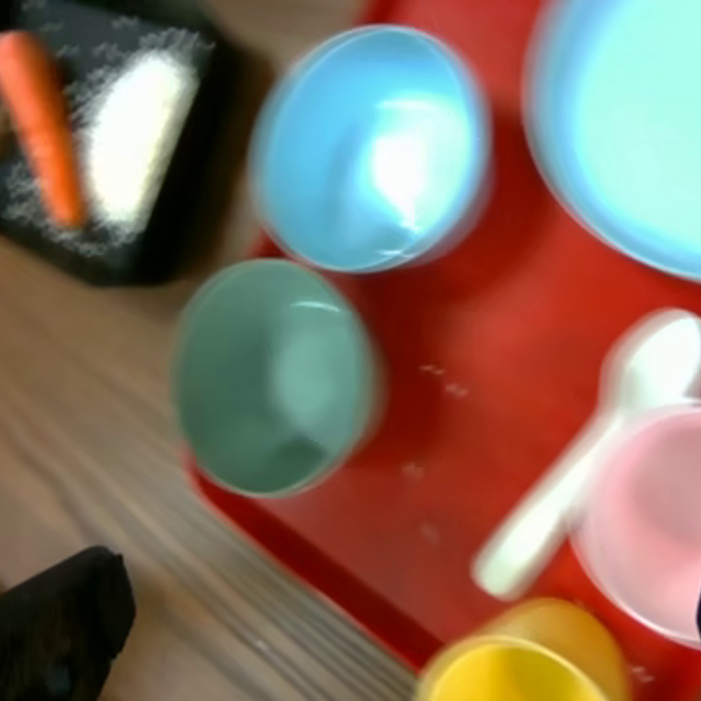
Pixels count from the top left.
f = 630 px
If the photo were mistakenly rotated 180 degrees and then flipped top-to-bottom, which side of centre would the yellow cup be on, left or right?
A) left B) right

A) left

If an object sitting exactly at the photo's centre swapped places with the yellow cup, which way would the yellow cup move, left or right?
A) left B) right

A) left

